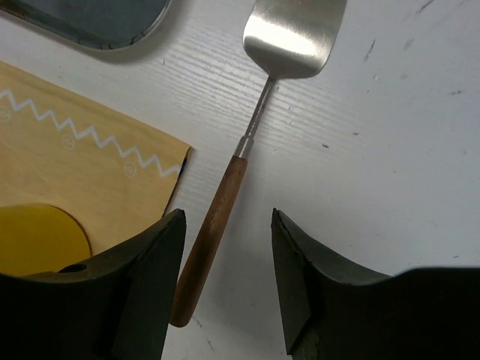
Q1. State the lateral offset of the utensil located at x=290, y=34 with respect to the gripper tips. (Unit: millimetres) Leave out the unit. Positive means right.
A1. 39

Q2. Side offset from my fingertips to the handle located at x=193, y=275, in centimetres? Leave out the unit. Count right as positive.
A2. -1.9

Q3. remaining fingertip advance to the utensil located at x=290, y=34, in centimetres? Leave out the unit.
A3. 12.1

